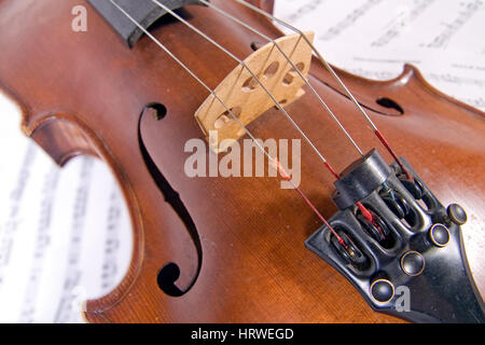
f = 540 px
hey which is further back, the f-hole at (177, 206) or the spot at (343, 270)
f-hole at (177, 206)
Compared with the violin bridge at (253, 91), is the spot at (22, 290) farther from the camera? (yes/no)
yes
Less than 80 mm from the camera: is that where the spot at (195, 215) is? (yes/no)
no
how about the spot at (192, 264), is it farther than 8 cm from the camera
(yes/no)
yes
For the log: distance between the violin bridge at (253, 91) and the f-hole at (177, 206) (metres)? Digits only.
0.042
